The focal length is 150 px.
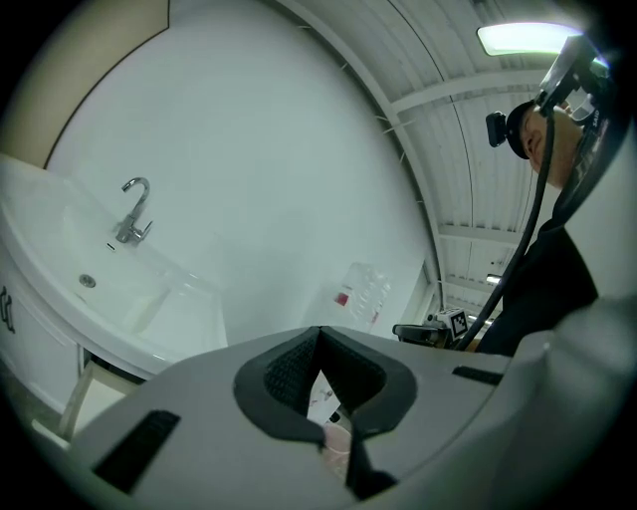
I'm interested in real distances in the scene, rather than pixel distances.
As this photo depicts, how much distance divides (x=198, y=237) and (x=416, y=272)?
261.5cm

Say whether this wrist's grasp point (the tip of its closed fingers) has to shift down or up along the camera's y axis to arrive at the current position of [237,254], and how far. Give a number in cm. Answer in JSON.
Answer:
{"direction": "up", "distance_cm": 5.5}

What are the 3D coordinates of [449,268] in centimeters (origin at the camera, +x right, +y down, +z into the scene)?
(306.7, 31.9, 285.1)

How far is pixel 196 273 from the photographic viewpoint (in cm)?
58.6

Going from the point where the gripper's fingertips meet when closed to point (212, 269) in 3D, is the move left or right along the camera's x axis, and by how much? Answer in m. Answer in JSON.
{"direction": "left", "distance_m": 0.510}

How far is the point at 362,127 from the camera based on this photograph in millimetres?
1040

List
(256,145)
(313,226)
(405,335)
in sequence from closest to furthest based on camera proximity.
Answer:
(405,335)
(256,145)
(313,226)

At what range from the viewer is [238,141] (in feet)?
1.929

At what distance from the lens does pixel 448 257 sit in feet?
8.447

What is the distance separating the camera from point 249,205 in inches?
26.97

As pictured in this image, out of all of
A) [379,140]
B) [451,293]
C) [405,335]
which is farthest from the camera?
[451,293]

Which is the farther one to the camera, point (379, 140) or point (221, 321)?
point (379, 140)

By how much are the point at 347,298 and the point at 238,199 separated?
0.721 m

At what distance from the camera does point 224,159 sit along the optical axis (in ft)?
1.883

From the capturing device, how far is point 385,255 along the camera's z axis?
1.454m

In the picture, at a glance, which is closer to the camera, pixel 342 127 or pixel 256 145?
pixel 256 145

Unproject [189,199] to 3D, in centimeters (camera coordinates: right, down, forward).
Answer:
(-56.9, -24.5, 52.4)

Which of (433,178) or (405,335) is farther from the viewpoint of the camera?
(433,178)

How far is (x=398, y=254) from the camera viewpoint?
162.7 cm

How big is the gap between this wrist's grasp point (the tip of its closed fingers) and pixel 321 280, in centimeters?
91.3

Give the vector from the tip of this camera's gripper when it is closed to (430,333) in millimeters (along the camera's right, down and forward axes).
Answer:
(252, 128, 167)

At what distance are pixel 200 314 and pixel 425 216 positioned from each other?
281.9cm

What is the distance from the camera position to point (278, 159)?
0.721 m

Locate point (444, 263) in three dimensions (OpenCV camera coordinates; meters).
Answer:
(2.696, 0.185, 2.656)

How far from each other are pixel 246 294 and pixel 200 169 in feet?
2.136

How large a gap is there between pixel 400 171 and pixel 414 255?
1165 mm

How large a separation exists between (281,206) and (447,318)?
0.825 metres
